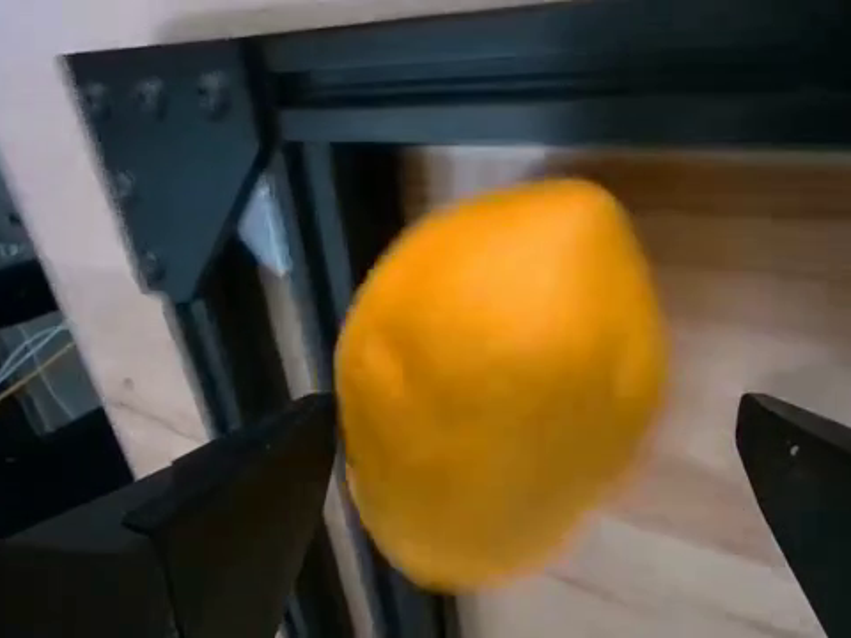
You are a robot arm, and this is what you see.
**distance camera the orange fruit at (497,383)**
8.2 cm

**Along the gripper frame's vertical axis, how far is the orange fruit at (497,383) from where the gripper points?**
1.9 cm up

